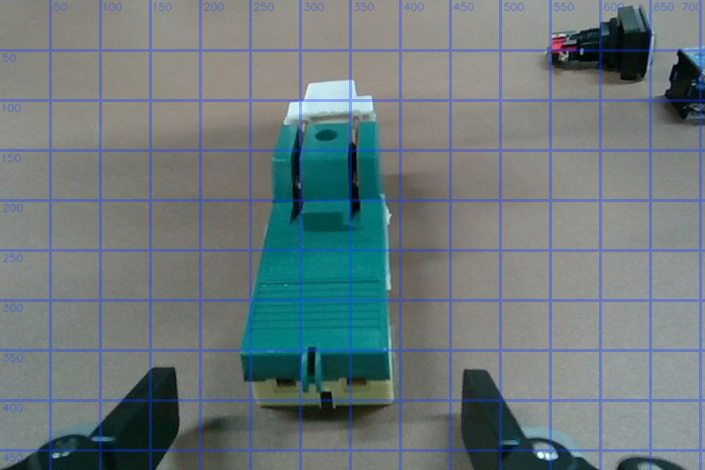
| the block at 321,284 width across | 4 cm. |
